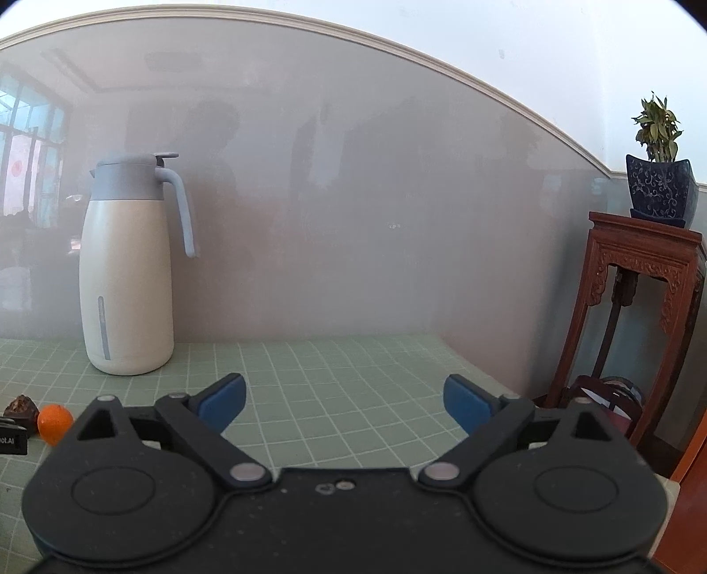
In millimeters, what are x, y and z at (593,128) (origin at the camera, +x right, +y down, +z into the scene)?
(829, -583, 762)

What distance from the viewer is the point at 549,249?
2.439 feet

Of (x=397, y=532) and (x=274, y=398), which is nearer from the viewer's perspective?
(x=397, y=532)

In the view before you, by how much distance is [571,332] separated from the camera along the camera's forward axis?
0.666 meters

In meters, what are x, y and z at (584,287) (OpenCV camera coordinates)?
(0.558, -0.034, 0.632)

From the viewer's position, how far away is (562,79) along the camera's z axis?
662mm

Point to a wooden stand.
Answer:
(644,245)

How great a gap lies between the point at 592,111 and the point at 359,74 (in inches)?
35.61

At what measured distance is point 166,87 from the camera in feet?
1.160

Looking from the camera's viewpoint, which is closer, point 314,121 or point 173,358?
point 173,358

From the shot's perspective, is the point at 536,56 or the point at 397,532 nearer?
the point at 397,532

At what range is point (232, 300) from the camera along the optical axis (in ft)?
1.565

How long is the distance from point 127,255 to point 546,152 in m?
0.900

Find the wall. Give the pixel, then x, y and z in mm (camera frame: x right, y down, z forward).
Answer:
(221, 287), at (-188, -21, 465)

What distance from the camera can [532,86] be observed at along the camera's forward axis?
2.043ft

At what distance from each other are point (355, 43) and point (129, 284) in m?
0.510

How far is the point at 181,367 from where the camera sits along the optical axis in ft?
1.225

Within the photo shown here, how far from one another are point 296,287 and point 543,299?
0.664 m

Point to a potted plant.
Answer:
[660,176]

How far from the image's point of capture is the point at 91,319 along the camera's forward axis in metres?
0.298
